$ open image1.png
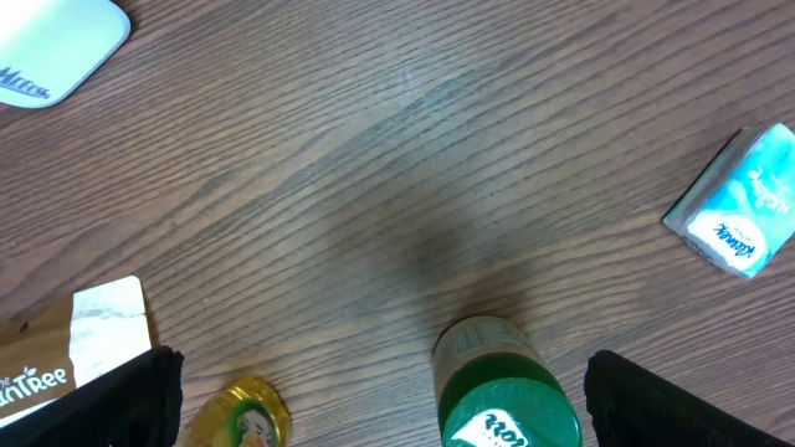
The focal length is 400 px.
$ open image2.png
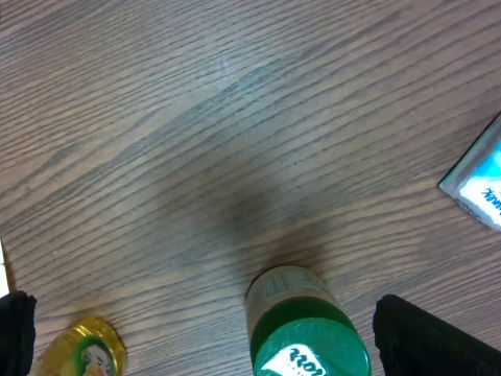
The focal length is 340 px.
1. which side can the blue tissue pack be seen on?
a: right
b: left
a
